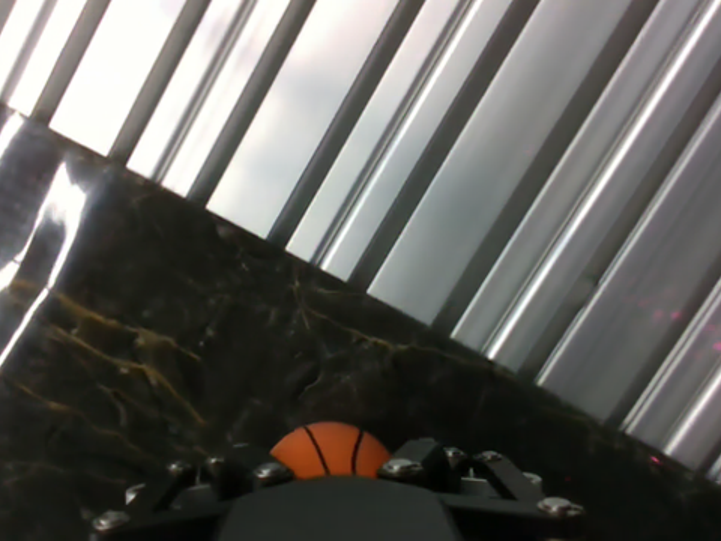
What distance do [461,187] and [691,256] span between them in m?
0.094

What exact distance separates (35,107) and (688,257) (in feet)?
0.928

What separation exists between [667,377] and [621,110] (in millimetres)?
108

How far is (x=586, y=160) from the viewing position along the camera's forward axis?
0.896 feet

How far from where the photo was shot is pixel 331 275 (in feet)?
0.948

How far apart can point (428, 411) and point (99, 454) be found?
0.151m

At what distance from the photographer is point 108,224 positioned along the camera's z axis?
0.298m

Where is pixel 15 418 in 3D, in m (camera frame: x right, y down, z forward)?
(-0.159, 0.068, 0.312)

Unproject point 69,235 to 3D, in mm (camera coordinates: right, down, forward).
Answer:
(-129, -16, 301)

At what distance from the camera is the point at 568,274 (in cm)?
27.8

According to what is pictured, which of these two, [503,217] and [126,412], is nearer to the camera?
[503,217]

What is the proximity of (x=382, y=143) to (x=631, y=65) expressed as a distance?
0.334 feet

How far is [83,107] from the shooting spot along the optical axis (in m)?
0.297

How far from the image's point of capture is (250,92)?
0.288 metres

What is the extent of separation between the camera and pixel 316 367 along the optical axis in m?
0.293

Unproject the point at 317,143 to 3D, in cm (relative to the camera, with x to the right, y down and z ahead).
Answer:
(-1.8, -5.4, 28.6)

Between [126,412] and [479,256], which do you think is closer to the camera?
[479,256]

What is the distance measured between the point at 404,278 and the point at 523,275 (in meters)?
0.049

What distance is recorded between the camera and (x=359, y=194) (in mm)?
285

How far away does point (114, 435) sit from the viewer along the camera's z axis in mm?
307

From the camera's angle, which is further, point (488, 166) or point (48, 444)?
point (48, 444)
